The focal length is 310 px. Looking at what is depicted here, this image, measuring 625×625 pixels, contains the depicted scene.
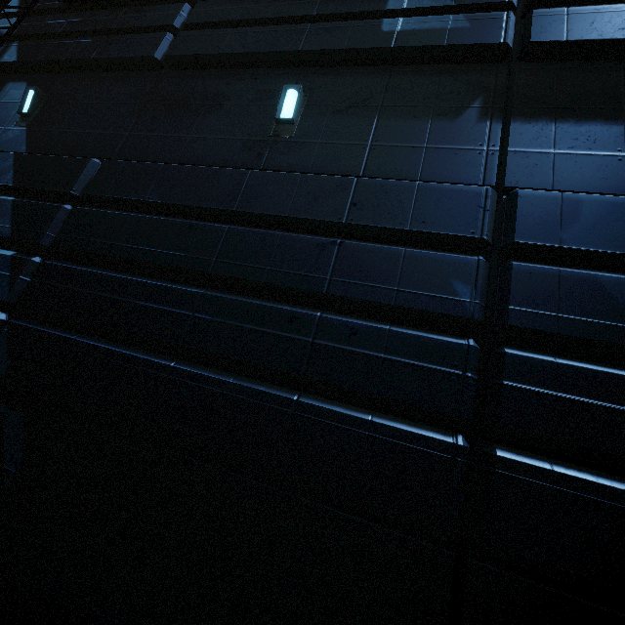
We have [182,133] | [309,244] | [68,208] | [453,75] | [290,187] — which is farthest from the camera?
[182,133]

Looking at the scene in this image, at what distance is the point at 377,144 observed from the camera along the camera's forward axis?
14.4 feet

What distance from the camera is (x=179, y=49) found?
5.80m

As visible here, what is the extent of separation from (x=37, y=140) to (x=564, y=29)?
8865 mm

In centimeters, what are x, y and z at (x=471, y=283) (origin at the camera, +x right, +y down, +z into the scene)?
(164, -30, 323)

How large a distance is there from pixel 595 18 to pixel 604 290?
4044mm

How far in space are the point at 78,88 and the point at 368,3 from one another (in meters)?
5.85

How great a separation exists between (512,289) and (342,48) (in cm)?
459

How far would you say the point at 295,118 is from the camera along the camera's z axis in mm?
4832

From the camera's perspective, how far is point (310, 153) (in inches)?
180

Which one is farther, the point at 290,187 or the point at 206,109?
the point at 206,109

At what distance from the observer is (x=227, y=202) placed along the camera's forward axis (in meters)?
4.25

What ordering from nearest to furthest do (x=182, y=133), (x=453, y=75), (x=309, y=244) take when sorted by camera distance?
(x=309, y=244), (x=453, y=75), (x=182, y=133)

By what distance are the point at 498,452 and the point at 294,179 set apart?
3.80 metres

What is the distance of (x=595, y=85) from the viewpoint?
13.3 ft

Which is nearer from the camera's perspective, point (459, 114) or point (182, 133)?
point (459, 114)

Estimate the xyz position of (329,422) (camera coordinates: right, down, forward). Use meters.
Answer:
(0.16, 1.06, 3.01)

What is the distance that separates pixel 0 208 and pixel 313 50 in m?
5.73

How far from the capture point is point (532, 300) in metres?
3.05

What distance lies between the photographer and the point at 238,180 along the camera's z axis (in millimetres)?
4352

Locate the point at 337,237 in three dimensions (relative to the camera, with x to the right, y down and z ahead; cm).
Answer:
(32, -95, 397)

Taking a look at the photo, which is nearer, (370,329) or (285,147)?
(370,329)

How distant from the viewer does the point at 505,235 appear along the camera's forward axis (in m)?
3.41
